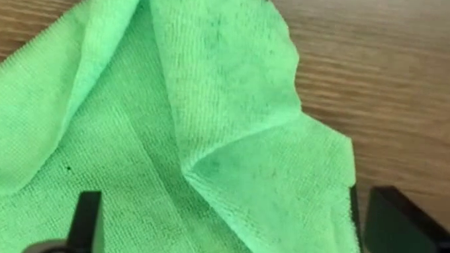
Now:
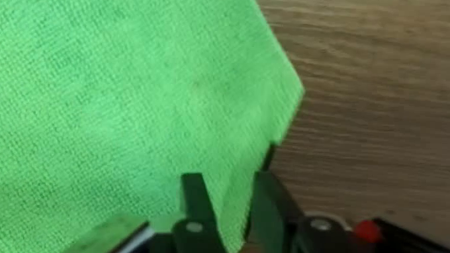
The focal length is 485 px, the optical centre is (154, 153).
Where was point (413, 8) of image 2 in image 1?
out of view
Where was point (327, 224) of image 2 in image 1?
on the gripper
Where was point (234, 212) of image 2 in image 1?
out of view
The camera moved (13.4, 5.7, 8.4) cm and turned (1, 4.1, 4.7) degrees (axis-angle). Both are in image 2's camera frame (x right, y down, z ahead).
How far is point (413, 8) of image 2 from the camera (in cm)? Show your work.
Match in image 1: out of view, so can't triangulate
Estimated depth ≈ 21.4 cm
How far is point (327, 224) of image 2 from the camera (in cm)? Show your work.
Match in image 1: it moves with the camera, so can't triangulate
Estimated depth ≈ 12.8 cm
